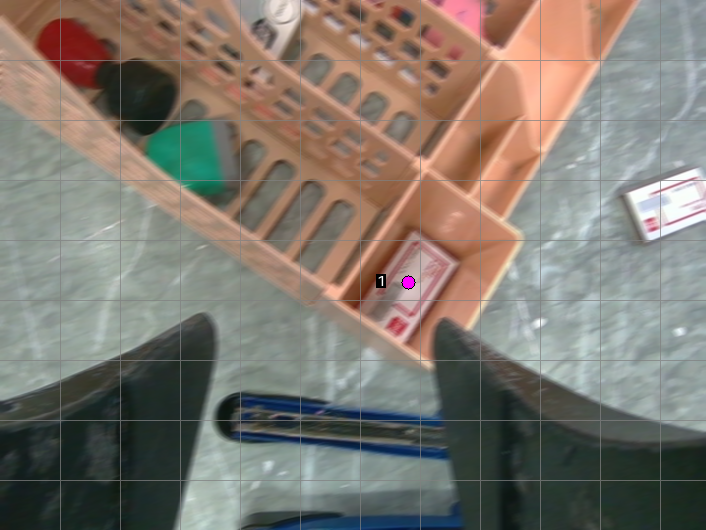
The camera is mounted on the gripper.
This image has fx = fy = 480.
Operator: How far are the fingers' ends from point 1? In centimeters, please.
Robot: About 16.5 cm.
